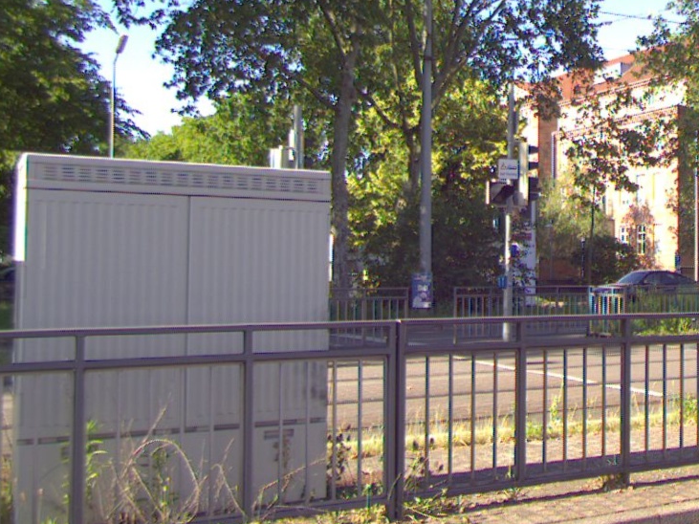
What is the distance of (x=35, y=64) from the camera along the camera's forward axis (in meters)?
39.2

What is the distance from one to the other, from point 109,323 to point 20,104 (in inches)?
1492

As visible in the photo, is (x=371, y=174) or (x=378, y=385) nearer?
(x=378, y=385)

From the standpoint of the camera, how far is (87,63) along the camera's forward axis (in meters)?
43.8

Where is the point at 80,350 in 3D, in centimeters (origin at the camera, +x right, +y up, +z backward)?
(-116, -37, -447)

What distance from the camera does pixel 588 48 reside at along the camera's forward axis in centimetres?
2633

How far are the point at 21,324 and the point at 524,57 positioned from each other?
24089 mm

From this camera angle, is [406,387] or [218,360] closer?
[218,360]

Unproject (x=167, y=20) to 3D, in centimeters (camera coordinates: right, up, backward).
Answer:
(-405, 534, -2257)

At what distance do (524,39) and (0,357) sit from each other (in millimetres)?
24178

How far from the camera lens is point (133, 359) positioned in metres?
4.28

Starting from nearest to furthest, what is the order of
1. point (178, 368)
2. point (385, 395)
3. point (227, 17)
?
point (178, 368), point (385, 395), point (227, 17)

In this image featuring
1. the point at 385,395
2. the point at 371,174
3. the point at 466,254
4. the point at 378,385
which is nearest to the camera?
the point at 385,395

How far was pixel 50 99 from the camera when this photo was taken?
4048 cm

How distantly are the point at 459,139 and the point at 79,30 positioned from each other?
1727 cm

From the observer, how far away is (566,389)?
9.39 m

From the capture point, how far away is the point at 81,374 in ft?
14.7

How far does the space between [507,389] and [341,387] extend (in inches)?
66.2

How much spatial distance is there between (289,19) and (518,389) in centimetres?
1447

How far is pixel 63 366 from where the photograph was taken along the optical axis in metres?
4.10

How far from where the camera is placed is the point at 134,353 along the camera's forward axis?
4296 mm

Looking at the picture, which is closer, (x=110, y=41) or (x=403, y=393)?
(x=403, y=393)

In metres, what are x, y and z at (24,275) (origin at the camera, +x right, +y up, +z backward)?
(-1.38, -0.05, -4.40)
